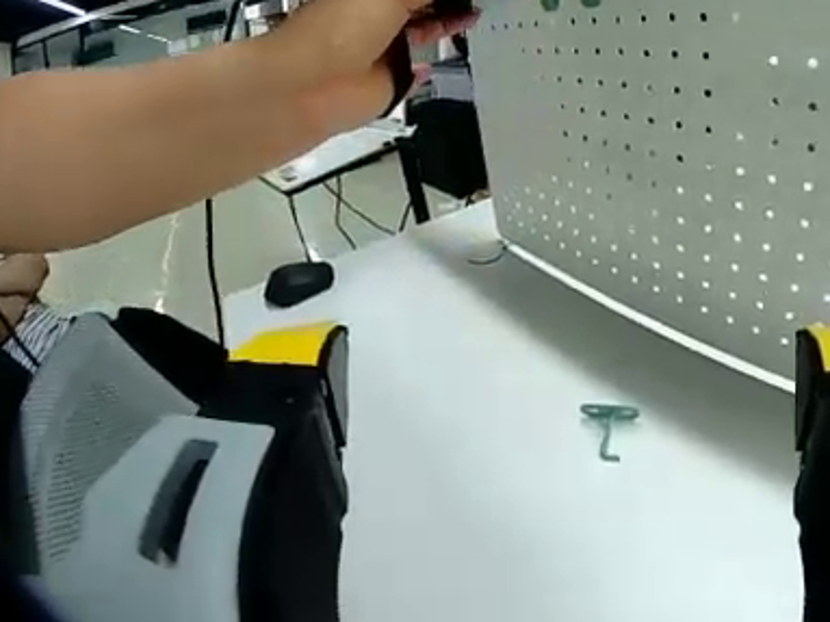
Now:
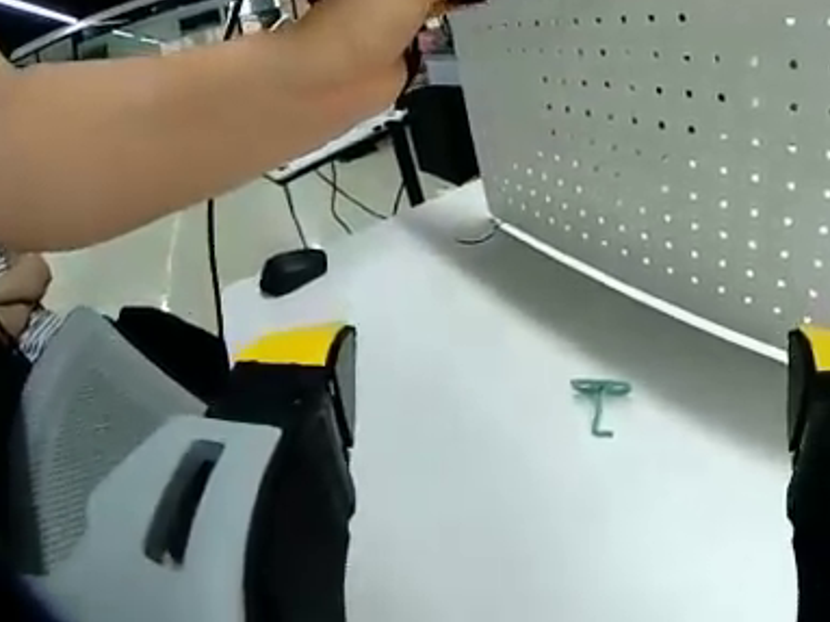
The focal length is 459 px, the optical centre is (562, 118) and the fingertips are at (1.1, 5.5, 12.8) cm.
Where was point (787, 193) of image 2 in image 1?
[800, 230]
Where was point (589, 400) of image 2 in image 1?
[597, 424]
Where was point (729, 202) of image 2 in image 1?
[742, 236]
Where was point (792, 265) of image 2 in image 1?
[801, 299]
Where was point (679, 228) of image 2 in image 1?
[691, 259]
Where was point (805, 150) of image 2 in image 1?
[818, 188]
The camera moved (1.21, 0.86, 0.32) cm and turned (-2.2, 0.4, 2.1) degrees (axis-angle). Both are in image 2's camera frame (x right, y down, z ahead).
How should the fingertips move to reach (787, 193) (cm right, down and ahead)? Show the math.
In image 1: (800, 230)
Lens distortion: too large to triangulate
Estimated depth ≈ 26.3 cm
Right of the camera ≈ 14.3 cm
Down from the camera ≈ 4.8 cm
Offset = (right, down, depth) − fingertips = (14.3, 4.8, 26.3) − (1.1, 5.5, 12.8) = (13.2, -0.7, 13.5) cm
Is that point where the fingertips would close? no
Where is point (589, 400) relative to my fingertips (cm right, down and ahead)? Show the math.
In image 1: (597, 424)
Lens distortion: too large to triangulate
Estimated depth ≈ 29.7 cm
Right of the camera ≈ 2.0 cm
Down from the camera ≈ 21.2 cm
Offset = (right, down, depth) − fingertips = (2.0, 21.2, 29.7) − (1.1, 5.5, 12.8) = (0.9, 15.7, 16.9) cm
Is that point where the fingertips would close? no
